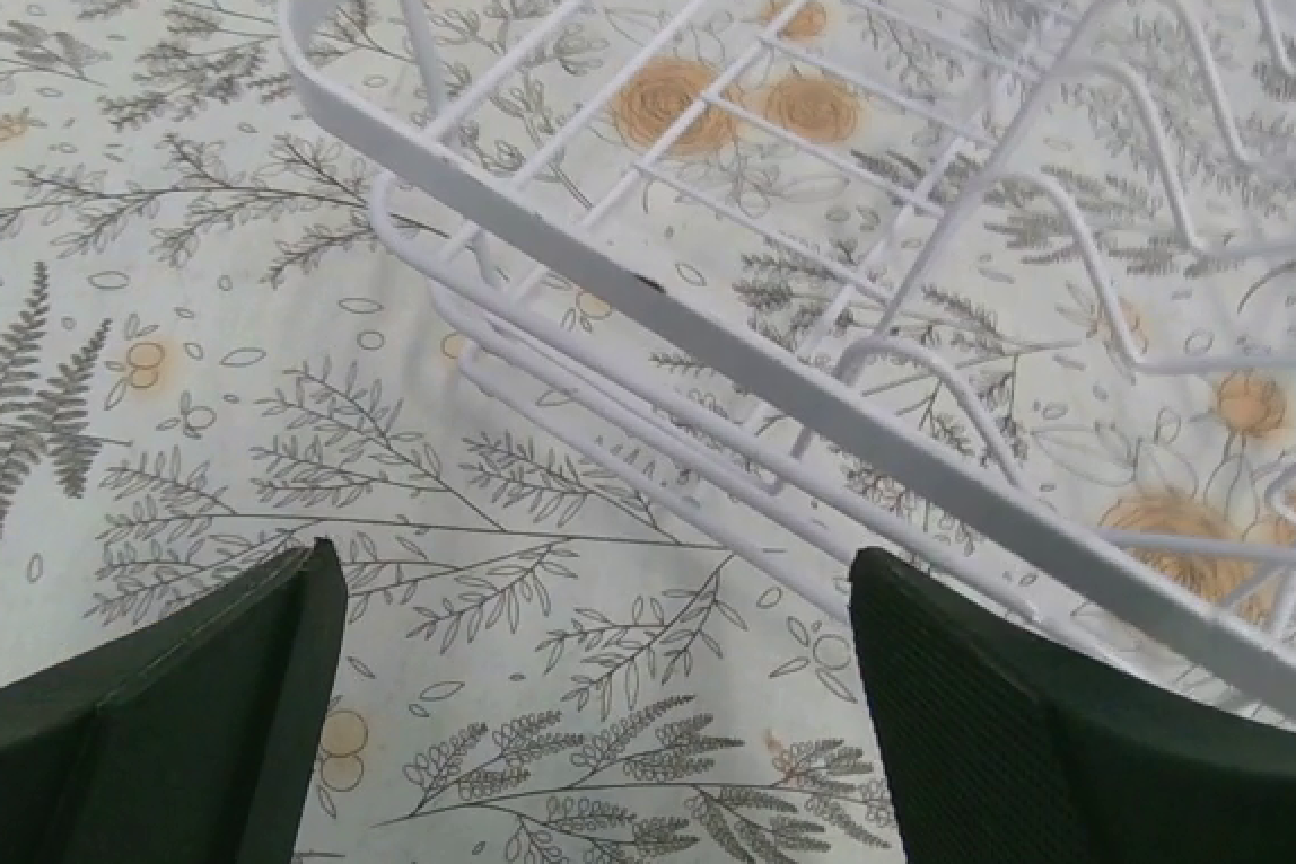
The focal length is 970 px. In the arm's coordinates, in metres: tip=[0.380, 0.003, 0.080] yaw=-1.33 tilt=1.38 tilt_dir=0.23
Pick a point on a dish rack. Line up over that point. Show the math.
Dish rack: at (1272, 438)
Spot straight below the gripper: (579, 678)
Gap right in the image ≈ 0.174 m
Gap up in the image ≈ 0.061 m
Image right, in the arm's axes = (cos(yaw), sin(yaw)) = (cos(-1.33), sin(-1.33)) = (0.238, -0.971)
Image up, in the arm's axes = (-sin(yaw), cos(yaw)) = (0.971, 0.238)
Move = gap right × image right + gap up × image up = 0.174 × (0.238, -0.971) + 0.061 × (0.971, 0.238) = (0.101, -0.154) m
Goal = tip + move = (0.380, 0.003) + (0.101, -0.154) = (0.481, -0.151) m
Distance to move = √(0.101² + (-0.154)²) = 0.184 m
Lined up before the move (within 0.02 m)? 0.184 ≥ 0.02, so no
